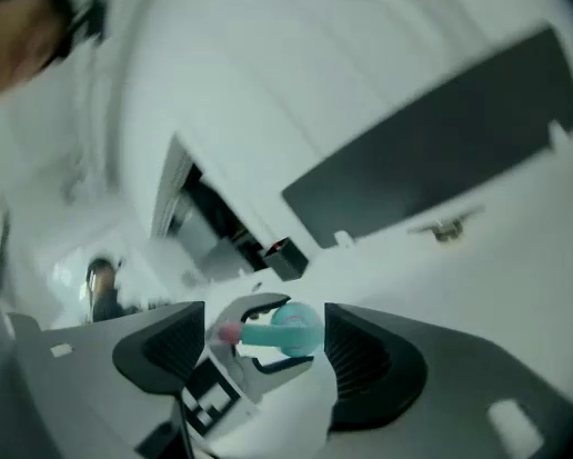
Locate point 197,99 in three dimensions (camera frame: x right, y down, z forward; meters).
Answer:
(-0.459, -0.692, 0.659)

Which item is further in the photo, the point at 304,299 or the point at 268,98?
the point at 268,98

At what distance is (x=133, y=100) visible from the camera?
83.6cm

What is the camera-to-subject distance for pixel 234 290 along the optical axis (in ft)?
2.741

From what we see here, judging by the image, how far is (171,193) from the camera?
1.477 metres

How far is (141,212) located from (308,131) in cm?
248.2

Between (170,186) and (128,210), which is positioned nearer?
(170,186)

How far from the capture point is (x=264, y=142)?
67.0cm

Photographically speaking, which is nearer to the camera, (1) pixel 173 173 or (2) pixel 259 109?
(2) pixel 259 109

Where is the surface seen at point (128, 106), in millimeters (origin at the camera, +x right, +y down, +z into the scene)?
(-1440, -1142, 896)

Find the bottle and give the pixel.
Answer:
[291, 330]

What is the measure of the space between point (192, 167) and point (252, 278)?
1130 millimetres

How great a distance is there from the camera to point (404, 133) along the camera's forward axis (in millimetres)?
262

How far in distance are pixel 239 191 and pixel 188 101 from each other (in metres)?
0.611

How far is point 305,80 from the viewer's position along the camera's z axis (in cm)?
47.2

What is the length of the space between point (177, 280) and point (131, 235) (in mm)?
1030

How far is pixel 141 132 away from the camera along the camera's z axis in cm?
98.7

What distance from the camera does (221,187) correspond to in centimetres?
86.2
